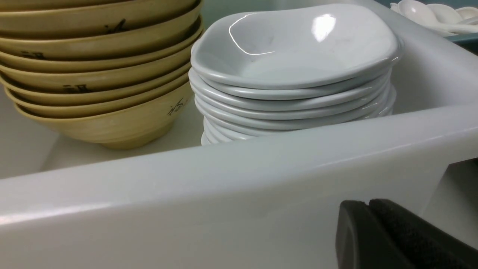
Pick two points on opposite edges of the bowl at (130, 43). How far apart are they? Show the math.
Physical size ≈ 15.0 cm
Opposite edges: (18, 55), (193, 22)
Apparent size = sqrt((193 - 18)^2 + (55 - 22)^2) = 178 px
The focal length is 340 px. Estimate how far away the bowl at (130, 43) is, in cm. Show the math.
Depth = focal length * physical size / apparent size = 340 * 15.0 / 178 = 28.7 cm
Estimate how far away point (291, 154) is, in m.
0.140
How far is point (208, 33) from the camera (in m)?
0.236
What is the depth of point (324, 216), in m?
0.154
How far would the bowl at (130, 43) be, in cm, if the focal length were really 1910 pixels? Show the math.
Depth = focal length * physical size / apparent size = 1910 * 15.0 / 178 = 161.0 cm
